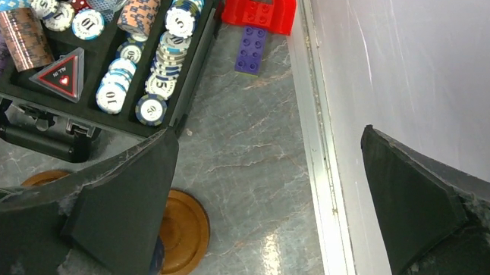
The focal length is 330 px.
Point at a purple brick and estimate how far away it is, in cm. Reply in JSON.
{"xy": [254, 35], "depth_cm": 44.3}
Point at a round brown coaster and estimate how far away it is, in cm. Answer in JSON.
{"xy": [185, 220], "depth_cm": 40.7}
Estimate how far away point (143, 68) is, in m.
0.399
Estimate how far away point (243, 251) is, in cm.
41.2
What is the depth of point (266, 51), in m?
0.459
